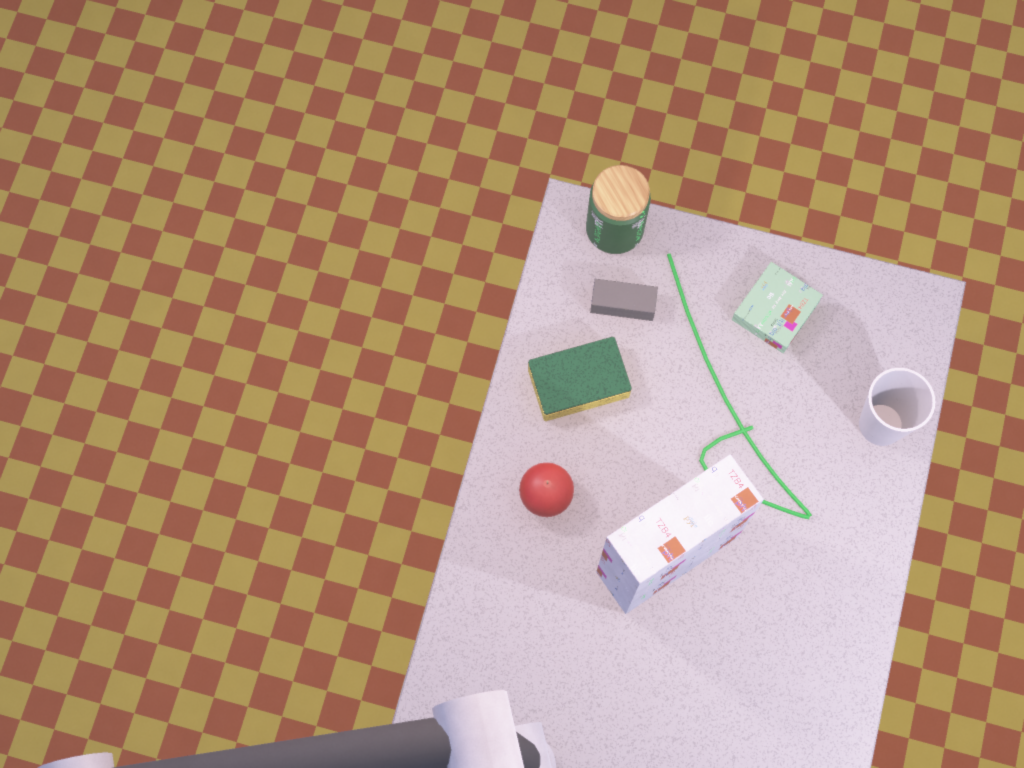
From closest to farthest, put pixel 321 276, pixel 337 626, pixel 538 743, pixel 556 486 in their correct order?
pixel 538 743 → pixel 556 486 → pixel 337 626 → pixel 321 276

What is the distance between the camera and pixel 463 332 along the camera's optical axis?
8.805 ft

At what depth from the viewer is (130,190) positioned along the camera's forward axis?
2.761m

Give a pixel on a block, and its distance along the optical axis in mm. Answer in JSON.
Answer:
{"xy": [624, 299], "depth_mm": 1952}

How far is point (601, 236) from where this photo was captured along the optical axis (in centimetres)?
195.7

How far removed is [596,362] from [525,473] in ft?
0.551

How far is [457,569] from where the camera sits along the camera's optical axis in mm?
1879

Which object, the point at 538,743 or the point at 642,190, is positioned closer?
the point at 538,743

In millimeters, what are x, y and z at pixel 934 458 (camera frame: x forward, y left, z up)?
(2620, -709, -125)

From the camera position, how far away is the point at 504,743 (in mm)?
1302

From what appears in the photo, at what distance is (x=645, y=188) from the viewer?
1902 millimetres

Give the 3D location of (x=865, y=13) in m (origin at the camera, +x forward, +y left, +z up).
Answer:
(2.876, -0.651, 0.682)

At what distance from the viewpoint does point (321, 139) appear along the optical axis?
9.163 feet

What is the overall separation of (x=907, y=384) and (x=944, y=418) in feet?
2.667

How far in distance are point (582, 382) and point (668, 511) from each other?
274mm

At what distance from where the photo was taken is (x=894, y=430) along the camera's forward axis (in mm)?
1826

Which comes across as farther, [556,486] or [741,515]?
[556,486]

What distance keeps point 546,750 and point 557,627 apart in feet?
0.666

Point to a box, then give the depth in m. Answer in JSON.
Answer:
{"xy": [677, 533], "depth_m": 1.686}
